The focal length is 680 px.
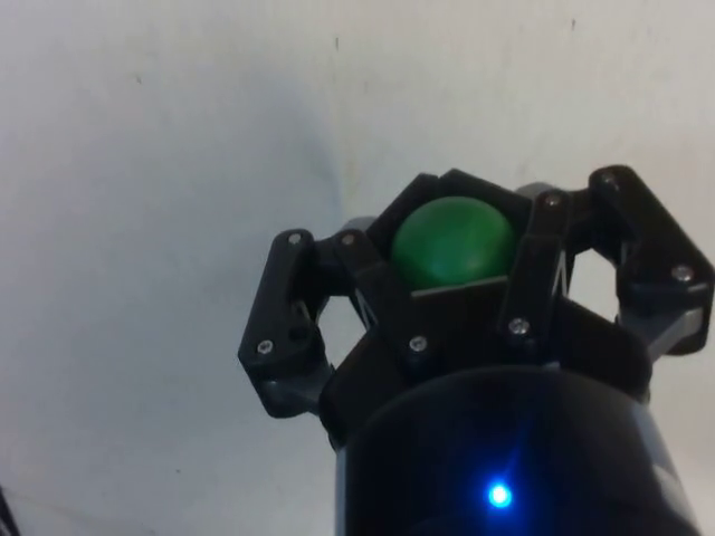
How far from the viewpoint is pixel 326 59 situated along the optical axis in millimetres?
371

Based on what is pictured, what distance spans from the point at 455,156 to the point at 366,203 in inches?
2.39

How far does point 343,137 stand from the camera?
396 mm

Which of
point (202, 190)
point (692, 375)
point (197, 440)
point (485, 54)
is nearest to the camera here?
point (485, 54)

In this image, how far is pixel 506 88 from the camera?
0.38 metres

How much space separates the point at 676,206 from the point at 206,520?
0.46 m

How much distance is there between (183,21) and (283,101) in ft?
0.21

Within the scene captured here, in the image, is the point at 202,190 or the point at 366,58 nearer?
the point at 366,58

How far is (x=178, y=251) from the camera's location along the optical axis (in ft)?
1.45

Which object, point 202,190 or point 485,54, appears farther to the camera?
point 202,190

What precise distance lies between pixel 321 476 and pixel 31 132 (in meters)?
0.34

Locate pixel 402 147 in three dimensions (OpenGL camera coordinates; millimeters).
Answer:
(25, 78, -398)

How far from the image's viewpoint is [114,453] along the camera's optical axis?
0.55 m

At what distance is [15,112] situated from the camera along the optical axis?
392mm

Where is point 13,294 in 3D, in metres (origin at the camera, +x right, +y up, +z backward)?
(-0.234, -0.010, -0.465)

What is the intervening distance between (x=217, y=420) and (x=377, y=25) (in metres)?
0.32

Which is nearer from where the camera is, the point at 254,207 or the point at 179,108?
the point at 179,108

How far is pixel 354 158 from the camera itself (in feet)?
1.32

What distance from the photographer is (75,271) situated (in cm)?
45.3

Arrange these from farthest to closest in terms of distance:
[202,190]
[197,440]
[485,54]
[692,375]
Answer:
[197,440] > [692,375] > [202,190] > [485,54]

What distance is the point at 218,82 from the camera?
0.38 meters

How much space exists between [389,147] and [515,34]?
9.1cm

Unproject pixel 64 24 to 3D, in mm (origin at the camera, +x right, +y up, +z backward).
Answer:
(-157, 136, -364)
